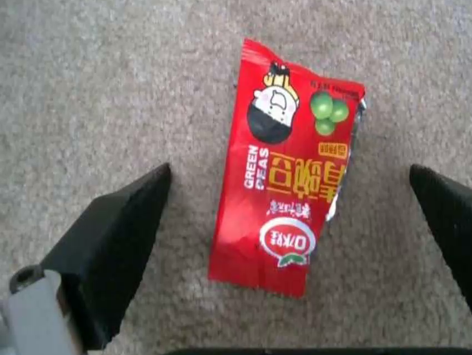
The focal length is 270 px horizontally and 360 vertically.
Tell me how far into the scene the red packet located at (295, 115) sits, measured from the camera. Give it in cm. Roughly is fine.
11 cm
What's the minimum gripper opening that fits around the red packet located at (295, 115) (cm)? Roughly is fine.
4 cm
